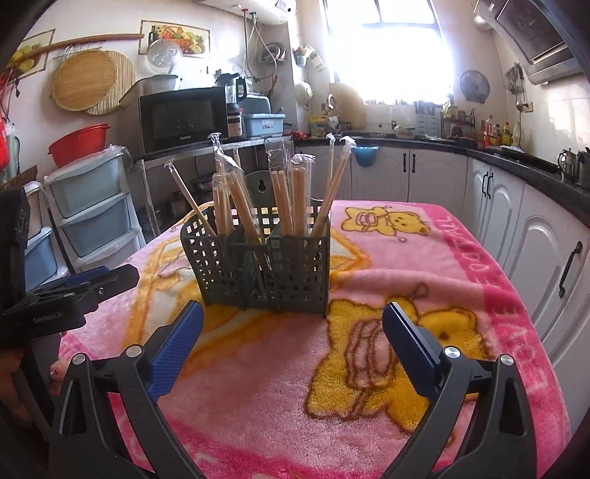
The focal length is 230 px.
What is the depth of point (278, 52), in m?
1.404
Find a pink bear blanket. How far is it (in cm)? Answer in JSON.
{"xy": [290, 395], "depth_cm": 17.4}
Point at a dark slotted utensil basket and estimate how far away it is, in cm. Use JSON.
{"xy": [294, 280], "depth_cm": 25.2}
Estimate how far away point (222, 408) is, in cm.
16.1
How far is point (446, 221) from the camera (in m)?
0.479
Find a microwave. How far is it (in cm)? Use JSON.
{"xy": [158, 123], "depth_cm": 69.9}
